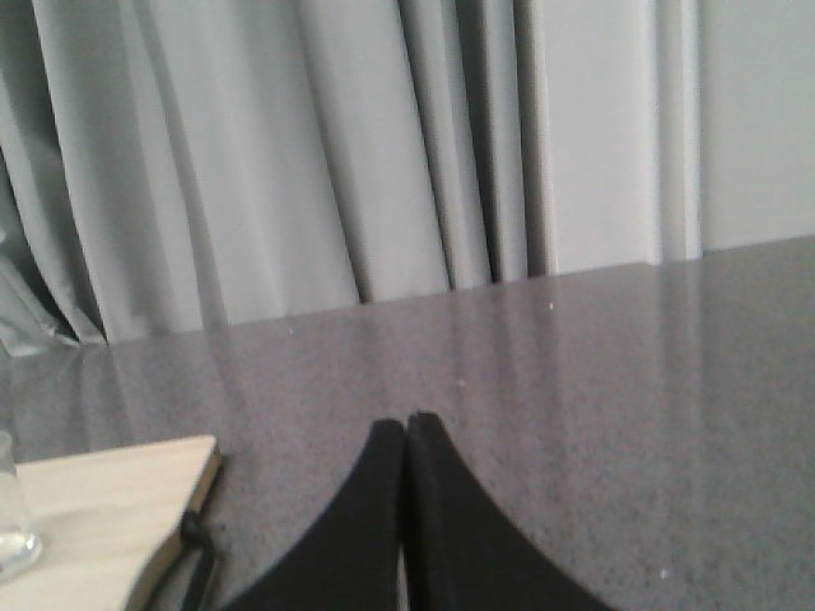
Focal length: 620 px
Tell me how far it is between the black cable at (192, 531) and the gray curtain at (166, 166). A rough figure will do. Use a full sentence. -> The distance separating the black cable at (192, 531) and the gray curtain at (166, 166) is roughly 0.49 m.
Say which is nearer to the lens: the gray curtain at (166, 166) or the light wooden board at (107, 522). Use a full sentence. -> Out of the gray curtain at (166, 166) and the light wooden board at (107, 522), closest to the camera is the light wooden board.
